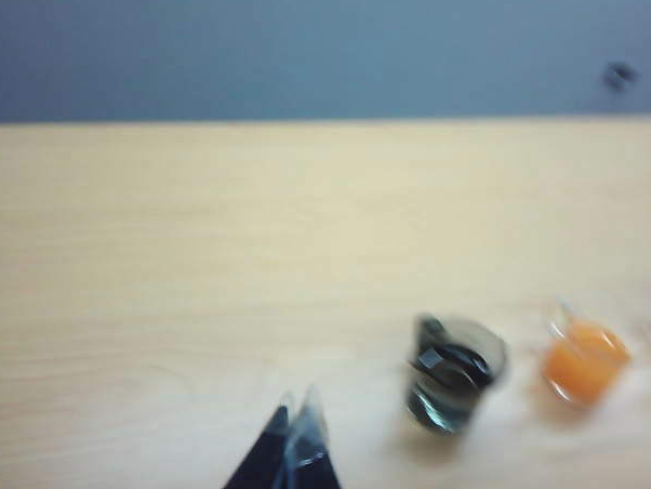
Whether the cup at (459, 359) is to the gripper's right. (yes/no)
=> yes
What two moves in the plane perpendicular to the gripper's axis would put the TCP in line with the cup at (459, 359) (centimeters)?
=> 8.4 centimeters to the right, then 14.7 centimeters down
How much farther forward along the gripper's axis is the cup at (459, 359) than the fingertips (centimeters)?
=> 17.3 centimeters
